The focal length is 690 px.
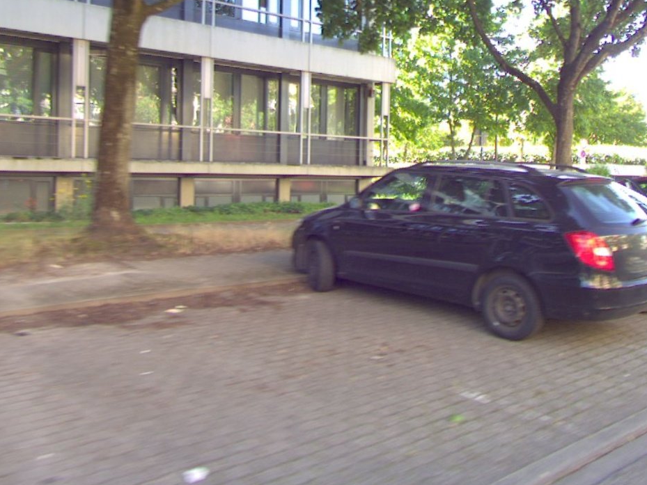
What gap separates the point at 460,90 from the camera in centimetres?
2804

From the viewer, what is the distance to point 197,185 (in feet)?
68.2

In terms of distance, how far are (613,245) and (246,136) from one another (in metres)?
17.1

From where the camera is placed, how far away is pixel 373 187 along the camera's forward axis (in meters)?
7.51

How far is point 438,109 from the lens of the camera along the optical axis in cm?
2750

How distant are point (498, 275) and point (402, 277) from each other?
104 cm

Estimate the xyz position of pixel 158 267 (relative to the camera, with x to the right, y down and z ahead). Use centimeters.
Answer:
(-194, 28, 815)

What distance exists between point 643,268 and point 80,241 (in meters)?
6.33

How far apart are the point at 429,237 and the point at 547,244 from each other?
119 centimetres

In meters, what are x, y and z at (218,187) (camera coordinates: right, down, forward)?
(-3.27, -1.63, 21.27)

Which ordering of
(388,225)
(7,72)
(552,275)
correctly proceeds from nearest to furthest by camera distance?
1. (552,275)
2. (388,225)
3. (7,72)

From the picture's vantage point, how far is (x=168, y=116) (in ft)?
66.8

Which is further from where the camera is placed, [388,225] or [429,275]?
[388,225]

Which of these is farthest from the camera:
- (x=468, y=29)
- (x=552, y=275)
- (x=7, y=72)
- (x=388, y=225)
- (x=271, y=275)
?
(x=468, y=29)

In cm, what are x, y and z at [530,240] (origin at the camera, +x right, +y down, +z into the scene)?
(176, -2, 598)

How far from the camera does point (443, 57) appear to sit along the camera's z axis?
88.4ft

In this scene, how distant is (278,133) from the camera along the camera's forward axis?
22717 mm

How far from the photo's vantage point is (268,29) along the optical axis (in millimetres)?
22028

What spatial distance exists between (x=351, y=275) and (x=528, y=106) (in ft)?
62.3

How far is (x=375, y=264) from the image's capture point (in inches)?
286

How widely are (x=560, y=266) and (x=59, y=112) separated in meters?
15.2

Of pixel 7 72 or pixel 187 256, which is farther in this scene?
pixel 7 72

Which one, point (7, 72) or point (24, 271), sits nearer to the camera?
point (24, 271)
